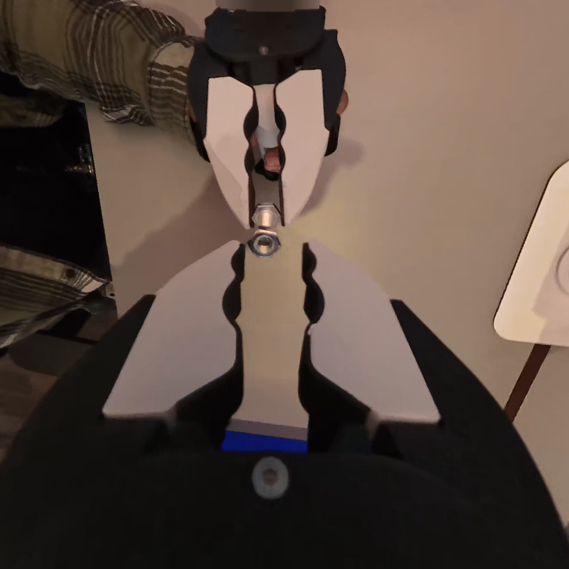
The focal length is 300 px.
Looking through the camera, the bolt at (265,218) is about 5.9 in away.
Comparing how far the pale tabletop at (441,61) and the nut at (264,245) are from the camera, the nearer is the nut.
The nearer to the camera, of point (45,114) and point (236,72), is point (236,72).
Along the camera's viewing axis, point (3,195) is 12.8 in out.
Going straight from the pale tabletop at (441,61) to point (148,209) covers 14.1 in.
